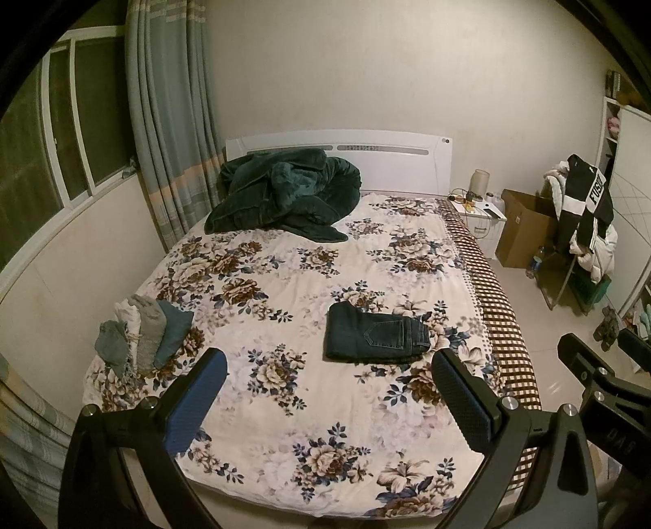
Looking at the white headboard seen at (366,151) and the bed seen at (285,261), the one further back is the white headboard.
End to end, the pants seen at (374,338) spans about 13.0 in.
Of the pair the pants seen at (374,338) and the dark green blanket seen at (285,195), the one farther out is the dark green blanket.
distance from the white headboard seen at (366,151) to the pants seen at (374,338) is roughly 55.9 in
